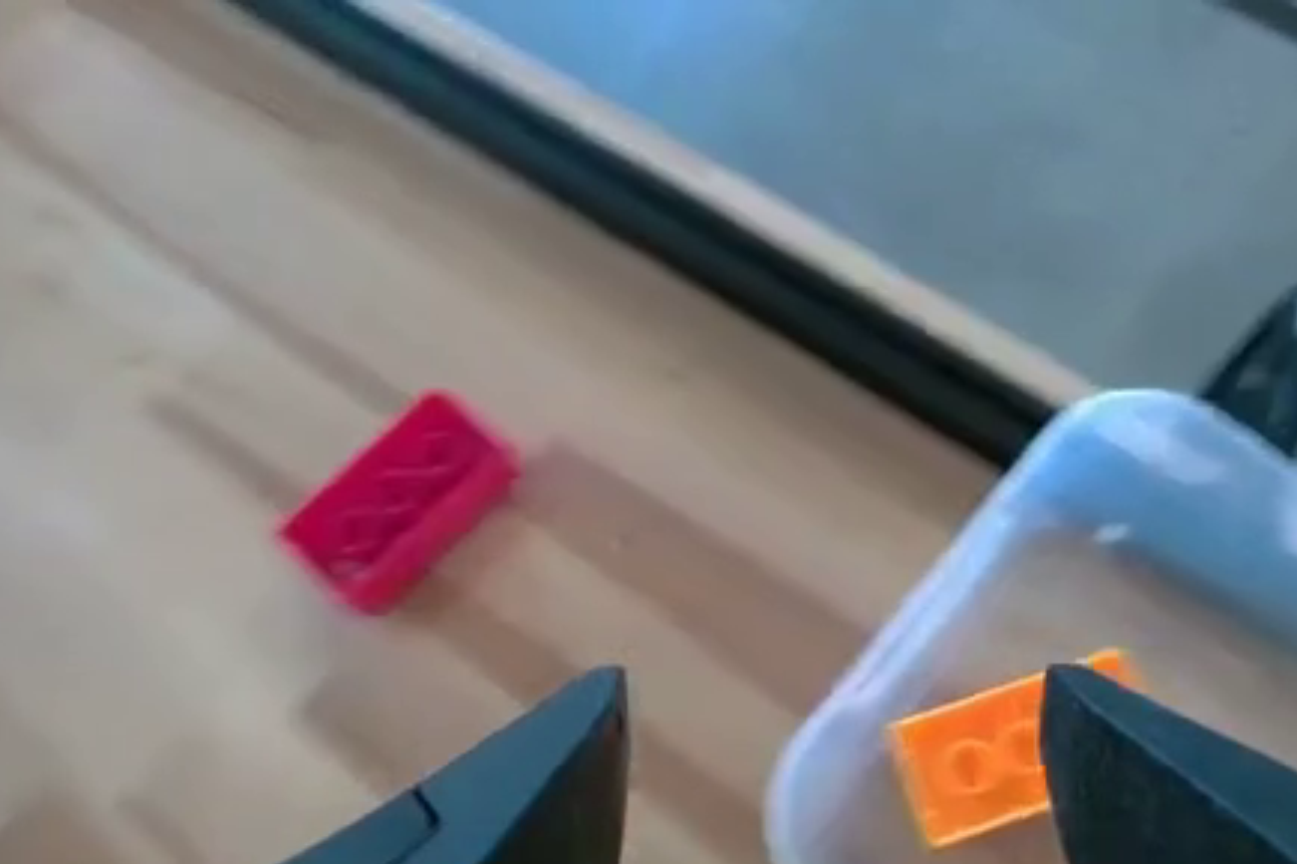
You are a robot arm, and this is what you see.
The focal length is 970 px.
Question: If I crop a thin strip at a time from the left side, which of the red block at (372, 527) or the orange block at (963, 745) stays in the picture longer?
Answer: The orange block

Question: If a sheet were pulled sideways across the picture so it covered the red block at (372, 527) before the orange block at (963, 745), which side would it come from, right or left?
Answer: Left

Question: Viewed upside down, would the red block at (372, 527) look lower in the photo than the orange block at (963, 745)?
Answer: Yes

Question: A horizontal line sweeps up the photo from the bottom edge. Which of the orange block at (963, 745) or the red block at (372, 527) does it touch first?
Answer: The orange block

